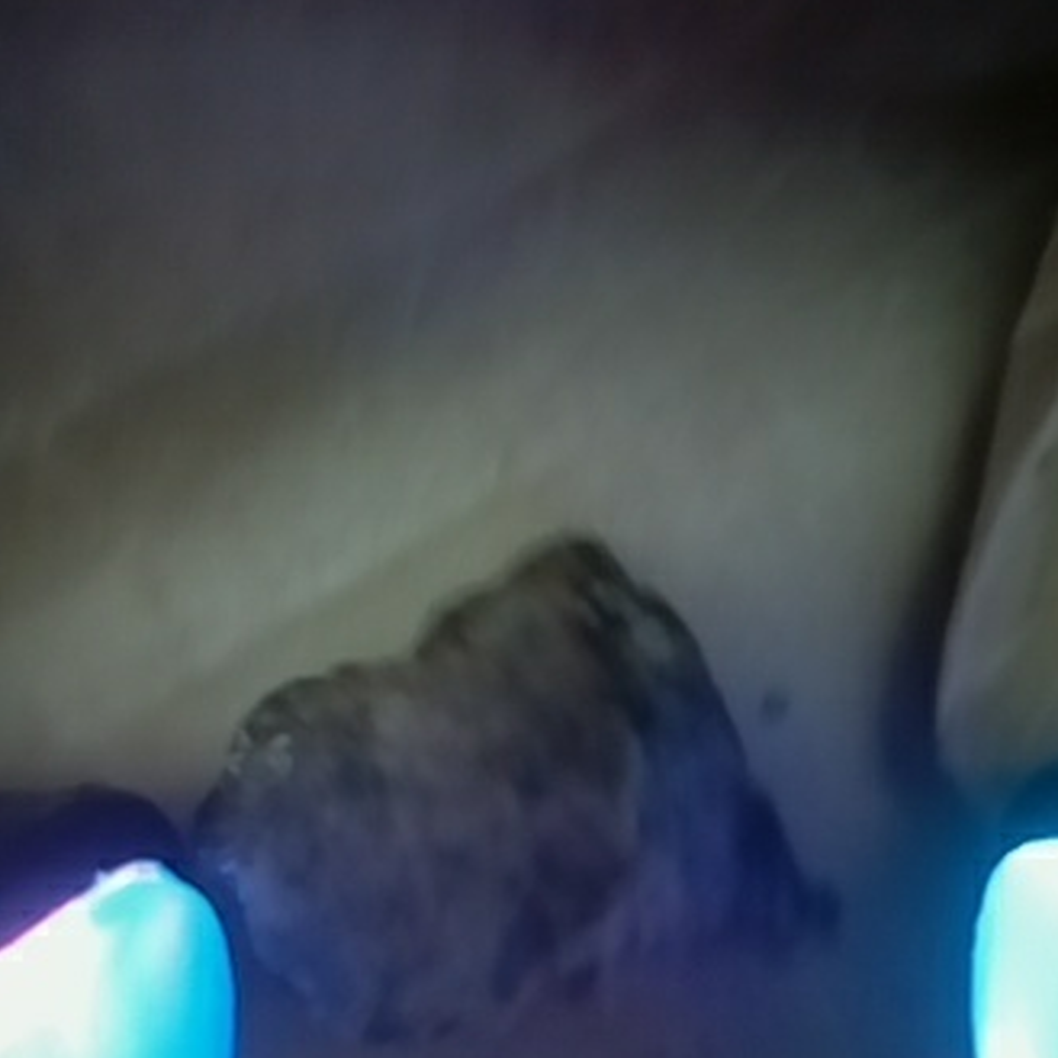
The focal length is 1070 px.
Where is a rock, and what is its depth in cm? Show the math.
Position in the image: (455, 828)
Opposite edges: (264, 965), (729, 716)
Span in pixels = sqrt((729 - 264)^2 + (965 - 716)^2) = 527 px
True span ≈ 4.0 cm
Distance from the camera = focal length * true span / span in pixels = 1070 * 4.0 / 527 = 8.1 cm
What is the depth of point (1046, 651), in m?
0.083
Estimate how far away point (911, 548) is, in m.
0.085
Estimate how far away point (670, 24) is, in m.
0.080
